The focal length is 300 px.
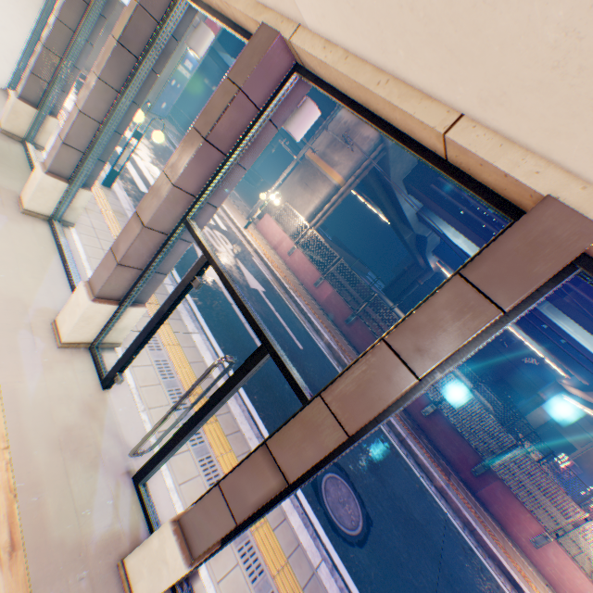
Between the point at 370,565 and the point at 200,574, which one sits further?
the point at 370,565

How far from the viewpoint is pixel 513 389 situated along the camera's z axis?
44469mm

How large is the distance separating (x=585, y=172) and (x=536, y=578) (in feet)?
42.1

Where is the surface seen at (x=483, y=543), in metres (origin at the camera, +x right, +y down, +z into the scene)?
(5.12, 6.77, 8.13)

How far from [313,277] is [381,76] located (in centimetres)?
1217

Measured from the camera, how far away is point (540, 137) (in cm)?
147

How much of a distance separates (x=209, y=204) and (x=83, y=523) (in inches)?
133

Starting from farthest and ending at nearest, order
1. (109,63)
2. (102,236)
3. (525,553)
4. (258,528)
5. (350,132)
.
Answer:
(350,132) > (525,553) > (102,236) > (109,63) > (258,528)

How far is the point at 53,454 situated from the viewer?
2896 mm

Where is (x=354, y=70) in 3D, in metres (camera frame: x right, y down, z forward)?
(0.44, -1.70, 2.23)

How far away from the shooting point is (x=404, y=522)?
6551mm

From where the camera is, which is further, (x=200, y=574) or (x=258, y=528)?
(x=258, y=528)

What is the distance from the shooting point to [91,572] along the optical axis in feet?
8.20

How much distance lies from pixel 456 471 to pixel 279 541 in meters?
9.23

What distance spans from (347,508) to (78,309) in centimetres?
565

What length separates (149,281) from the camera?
3.84 metres

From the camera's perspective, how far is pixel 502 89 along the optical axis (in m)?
1.41

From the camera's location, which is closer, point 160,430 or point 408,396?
point 408,396

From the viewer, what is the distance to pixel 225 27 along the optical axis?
3.56m

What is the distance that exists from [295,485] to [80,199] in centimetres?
586

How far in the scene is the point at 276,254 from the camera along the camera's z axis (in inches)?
612

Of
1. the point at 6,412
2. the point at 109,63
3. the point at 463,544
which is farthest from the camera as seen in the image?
the point at 463,544

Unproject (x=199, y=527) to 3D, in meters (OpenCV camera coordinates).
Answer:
(-0.76, 1.81, 2.32)
